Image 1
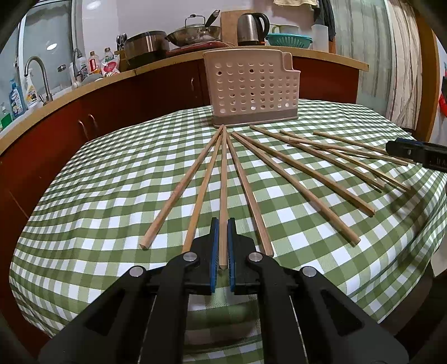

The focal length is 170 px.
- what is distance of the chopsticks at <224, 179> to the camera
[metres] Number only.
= 0.189
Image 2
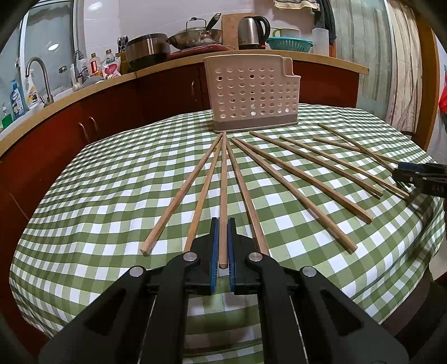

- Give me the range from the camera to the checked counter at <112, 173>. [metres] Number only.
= 0.249
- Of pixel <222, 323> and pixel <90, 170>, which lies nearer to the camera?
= pixel <222, 323>
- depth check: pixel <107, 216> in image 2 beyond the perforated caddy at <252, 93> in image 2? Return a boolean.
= False
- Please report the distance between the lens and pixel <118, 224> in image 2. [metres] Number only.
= 0.160
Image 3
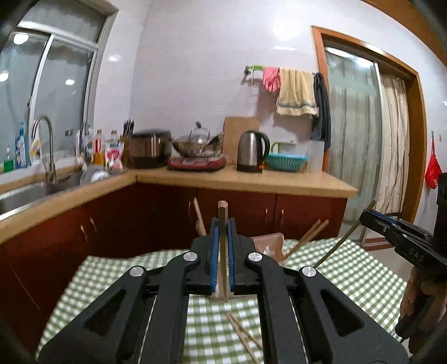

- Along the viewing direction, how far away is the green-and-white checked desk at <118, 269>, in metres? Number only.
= 0.396
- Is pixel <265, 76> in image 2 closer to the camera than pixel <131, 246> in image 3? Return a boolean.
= True
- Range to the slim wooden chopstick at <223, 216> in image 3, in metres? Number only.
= 0.109
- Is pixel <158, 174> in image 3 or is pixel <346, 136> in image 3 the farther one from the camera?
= pixel <346, 136> in image 3
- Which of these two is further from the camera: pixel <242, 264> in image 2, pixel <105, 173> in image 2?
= pixel <105, 173> in image 2
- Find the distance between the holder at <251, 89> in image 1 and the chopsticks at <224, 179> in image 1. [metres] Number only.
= 0.186
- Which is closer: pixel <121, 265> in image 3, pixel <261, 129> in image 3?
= pixel <121, 265> in image 3
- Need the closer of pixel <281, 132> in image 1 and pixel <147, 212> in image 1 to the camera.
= pixel <147, 212> in image 1
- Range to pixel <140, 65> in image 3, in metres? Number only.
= 1.264
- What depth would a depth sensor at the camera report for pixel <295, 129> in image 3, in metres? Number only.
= 1.157
